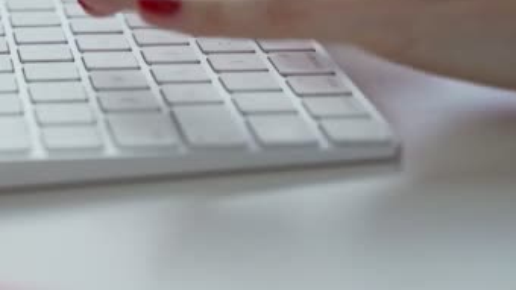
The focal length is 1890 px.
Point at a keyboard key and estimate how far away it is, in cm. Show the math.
Pixel: (210, 126)
Edges: (173, 116), (246, 140)
Size in pixels = √((246 − 173)² + (140 − 116)²) = 77 px
Real size ≈ 2.1 cm
Distance from the camera = focal length × real size ÷ size in pixels = 1890 × 2.1 ÷ 77 = 51.5 cm
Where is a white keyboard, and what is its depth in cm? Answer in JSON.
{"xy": [116, 69], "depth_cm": 56.6}
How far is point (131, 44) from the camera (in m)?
0.586
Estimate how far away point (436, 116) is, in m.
0.563
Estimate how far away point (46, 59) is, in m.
0.570
